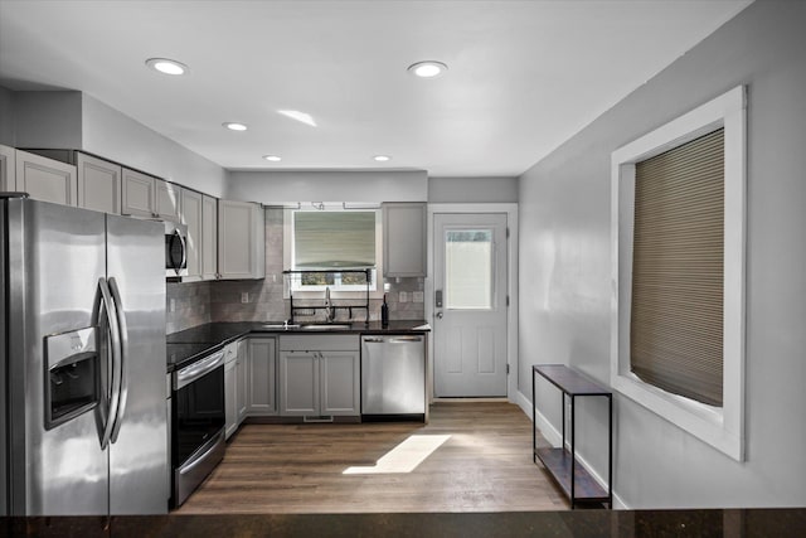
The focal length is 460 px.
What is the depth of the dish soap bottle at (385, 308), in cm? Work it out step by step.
Edges: (384, 294), (384, 326)
True size ≈ 32.4 cm
Apparent size = 326 − 294 = 32 px
Distance from the camera = focal length × true size ÷ apparent size = 460 × 32.4 ÷ 32 = 465.8 cm
